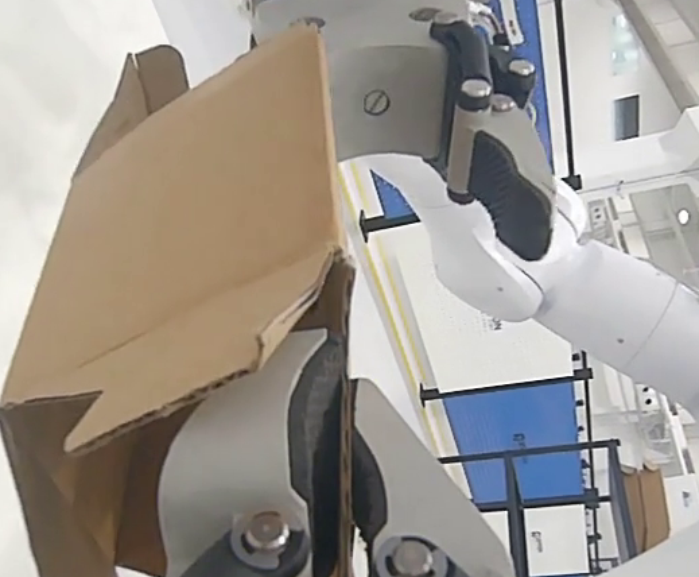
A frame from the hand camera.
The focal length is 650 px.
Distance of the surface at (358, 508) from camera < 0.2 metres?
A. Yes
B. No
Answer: A
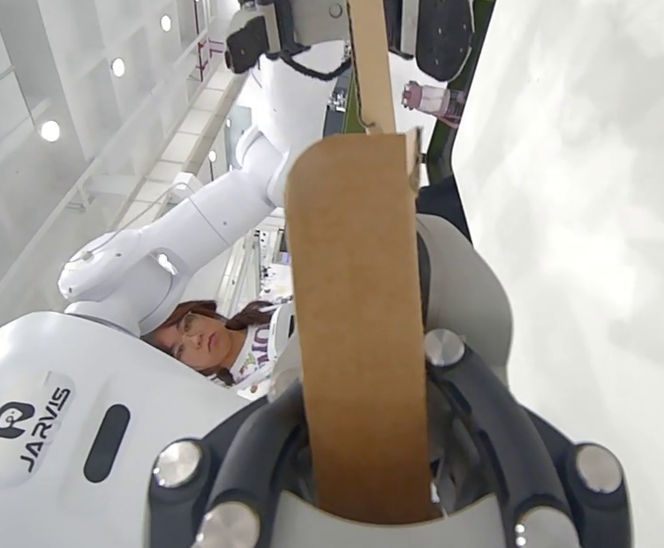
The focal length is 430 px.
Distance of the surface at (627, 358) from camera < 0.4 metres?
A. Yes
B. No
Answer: A
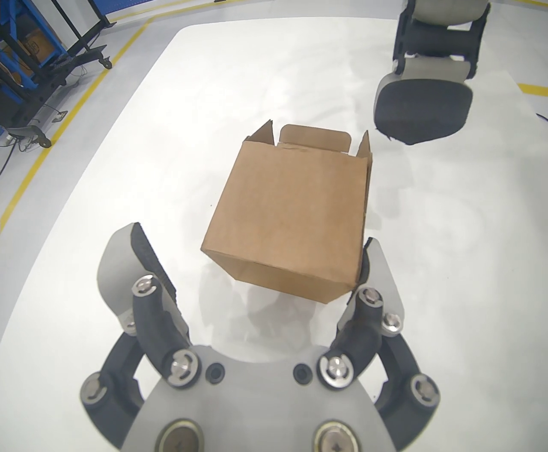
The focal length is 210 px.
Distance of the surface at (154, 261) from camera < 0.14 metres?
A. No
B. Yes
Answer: B
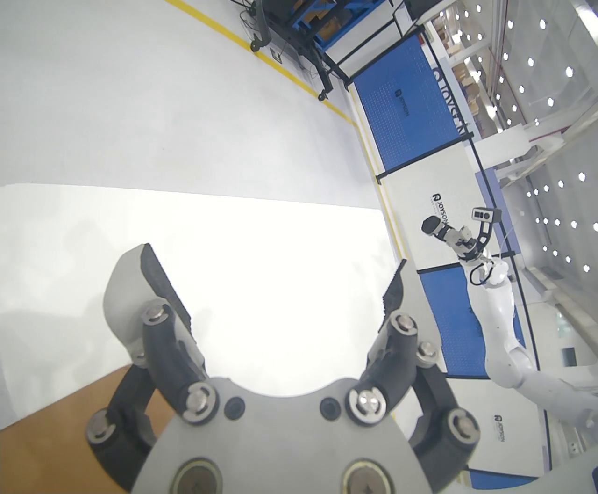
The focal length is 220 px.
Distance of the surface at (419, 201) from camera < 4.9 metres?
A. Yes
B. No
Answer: A
